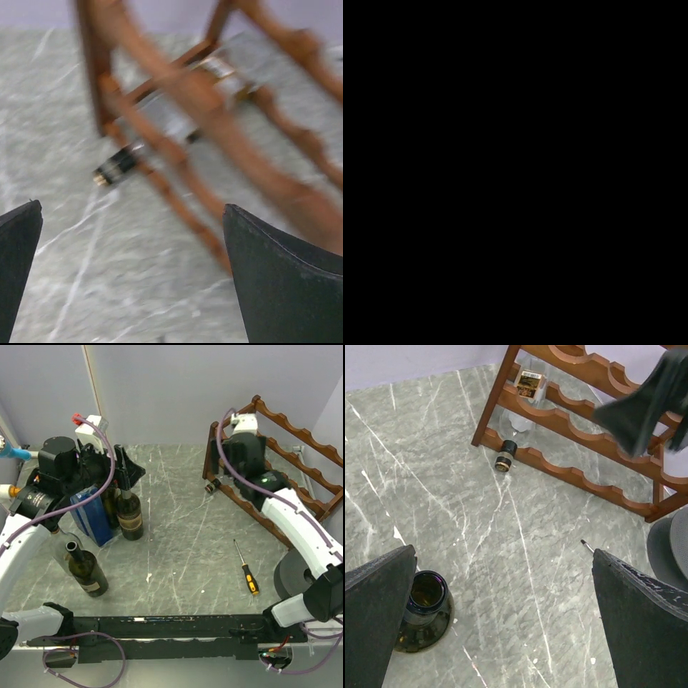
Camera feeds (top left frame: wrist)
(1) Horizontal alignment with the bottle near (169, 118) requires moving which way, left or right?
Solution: right
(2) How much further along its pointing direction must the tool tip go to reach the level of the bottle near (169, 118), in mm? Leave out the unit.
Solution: 278
